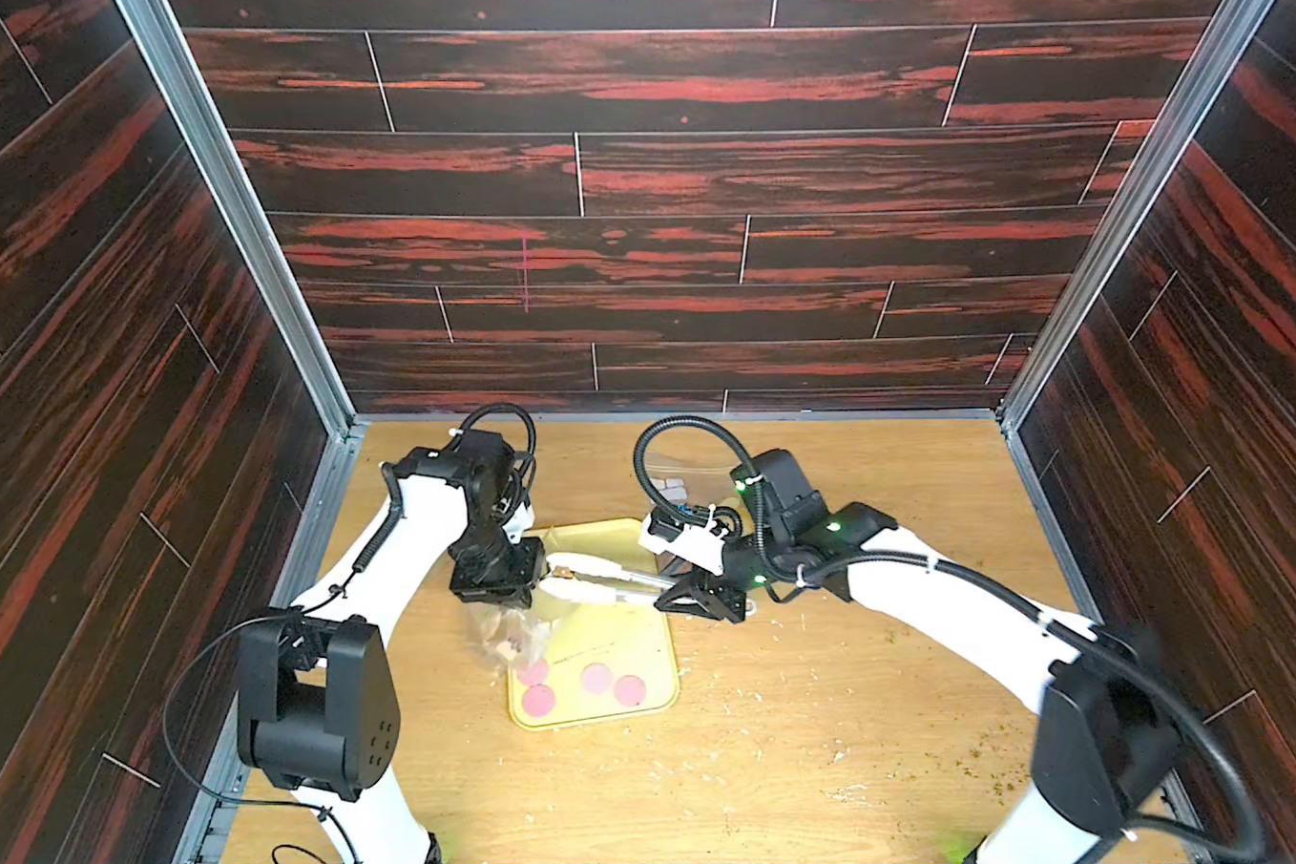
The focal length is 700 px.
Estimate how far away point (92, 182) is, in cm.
70.4
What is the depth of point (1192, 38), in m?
0.794
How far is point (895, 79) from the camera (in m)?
0.807
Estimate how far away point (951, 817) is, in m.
0.823
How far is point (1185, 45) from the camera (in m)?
0.795
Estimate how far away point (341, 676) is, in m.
0.465
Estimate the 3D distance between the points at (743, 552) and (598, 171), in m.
0.520
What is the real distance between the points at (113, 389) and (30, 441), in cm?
11.7
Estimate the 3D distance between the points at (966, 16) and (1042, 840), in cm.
81.9
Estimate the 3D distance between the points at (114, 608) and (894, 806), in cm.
89.8
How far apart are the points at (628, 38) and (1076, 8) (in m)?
0.487
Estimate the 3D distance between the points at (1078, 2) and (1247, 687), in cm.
77.0
